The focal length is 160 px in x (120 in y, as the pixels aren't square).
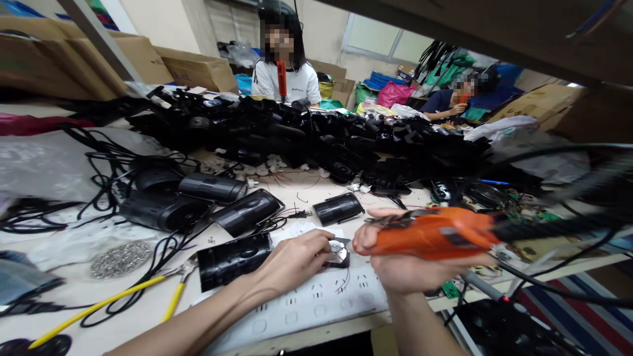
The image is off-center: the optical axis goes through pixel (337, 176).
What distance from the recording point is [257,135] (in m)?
0.481

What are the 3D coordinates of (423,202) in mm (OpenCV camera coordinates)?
(291, 117, 528)

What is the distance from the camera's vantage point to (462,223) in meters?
0.102

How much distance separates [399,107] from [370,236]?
1.410m

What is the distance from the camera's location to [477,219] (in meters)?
0.102

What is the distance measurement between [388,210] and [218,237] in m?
0.353

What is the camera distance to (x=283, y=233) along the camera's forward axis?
1.147 ft

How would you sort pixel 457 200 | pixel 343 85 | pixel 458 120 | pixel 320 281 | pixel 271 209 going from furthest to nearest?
1. pixel 343 85
2. pixel 458 120
3. pixel 457 200
4. pixel 271 209
5. pixel 320 281

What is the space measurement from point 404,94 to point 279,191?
8.061ft

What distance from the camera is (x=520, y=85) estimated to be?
242.7 centimetres

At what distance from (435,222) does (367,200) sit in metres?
0.369

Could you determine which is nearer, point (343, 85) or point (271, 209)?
point (271, 209)

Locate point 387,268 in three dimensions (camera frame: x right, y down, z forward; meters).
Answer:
(0.055, 0.133, 0.169)

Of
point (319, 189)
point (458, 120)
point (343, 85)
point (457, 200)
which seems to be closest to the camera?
point (319, 189)

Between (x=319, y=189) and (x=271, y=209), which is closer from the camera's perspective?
(x=271, y=209)

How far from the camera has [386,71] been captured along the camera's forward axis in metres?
2.504

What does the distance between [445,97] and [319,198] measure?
156.9 cm

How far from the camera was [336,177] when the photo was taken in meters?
0.479

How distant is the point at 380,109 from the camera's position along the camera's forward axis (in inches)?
53.46

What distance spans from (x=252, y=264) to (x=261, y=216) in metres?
0.113

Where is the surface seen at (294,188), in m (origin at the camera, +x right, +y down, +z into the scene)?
(-0.122, 0.048, 0.456)

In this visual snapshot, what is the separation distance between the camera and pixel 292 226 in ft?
1.207

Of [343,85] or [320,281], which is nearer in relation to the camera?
[320,281]
